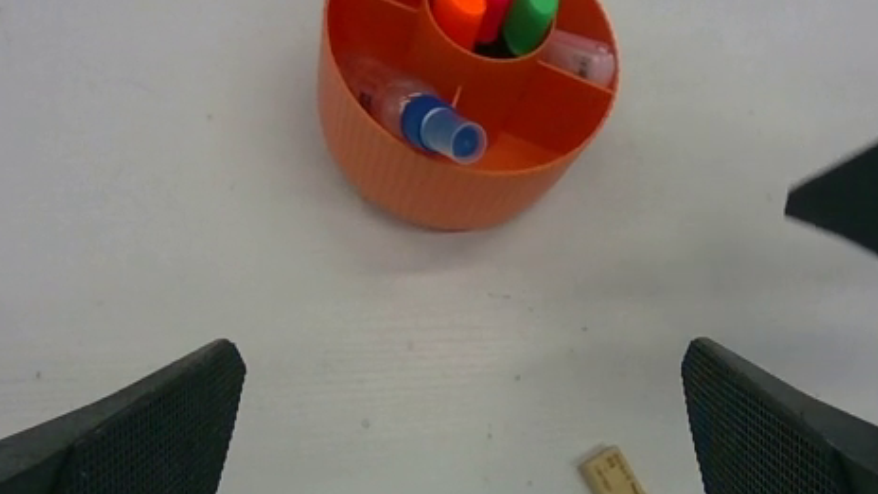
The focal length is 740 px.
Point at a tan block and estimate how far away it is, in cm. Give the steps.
Location: (610, 481)
Opposite edges: (591, 493), (631, 469)
Size in the image = √((631 - 591)² + (493 - 469)²) = 47 px
Actual size ≈ 2.5 cm
Distance = focal length × actual size / size in the image = 740 × 2.5 / 47 = 39.4 cm
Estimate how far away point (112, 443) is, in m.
0.10
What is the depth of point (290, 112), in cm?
42.1
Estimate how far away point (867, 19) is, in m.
0.58
